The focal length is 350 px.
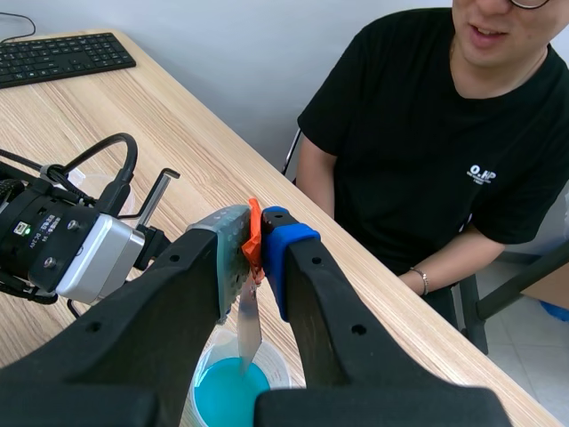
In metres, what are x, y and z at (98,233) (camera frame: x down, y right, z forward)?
(0.011, -0.095, 0.171)

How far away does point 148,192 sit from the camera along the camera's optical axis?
0.533 metres

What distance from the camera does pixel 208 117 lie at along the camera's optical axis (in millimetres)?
684

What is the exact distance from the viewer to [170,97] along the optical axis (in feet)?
2.275

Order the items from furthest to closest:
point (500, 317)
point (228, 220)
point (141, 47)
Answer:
point (500, 317), point (141, 47), point (228, 220)

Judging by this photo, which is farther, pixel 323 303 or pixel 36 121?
pixel 36 121

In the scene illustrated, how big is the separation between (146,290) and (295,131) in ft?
3.309

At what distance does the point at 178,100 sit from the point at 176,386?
69.0 cm

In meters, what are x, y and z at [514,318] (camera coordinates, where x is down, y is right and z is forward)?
(0.482, 1.008, 1.543)

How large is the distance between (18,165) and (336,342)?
59.6cm

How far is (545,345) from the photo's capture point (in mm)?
1492

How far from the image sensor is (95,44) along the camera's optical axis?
28.03 inches

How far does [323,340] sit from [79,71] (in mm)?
774

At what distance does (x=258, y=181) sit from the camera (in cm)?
60.8

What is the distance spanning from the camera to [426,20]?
570mm

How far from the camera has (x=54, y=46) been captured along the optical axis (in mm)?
672

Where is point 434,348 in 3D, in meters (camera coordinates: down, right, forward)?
(0.192, 0.203, 0.486)

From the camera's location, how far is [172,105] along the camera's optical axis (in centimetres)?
67.9

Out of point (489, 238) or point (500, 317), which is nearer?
point (489, 238)

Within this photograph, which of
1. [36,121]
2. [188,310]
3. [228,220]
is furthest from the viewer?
[36,121]

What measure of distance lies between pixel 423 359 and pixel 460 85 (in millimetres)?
430

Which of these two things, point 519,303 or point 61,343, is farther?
point 519,303

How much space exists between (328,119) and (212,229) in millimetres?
623
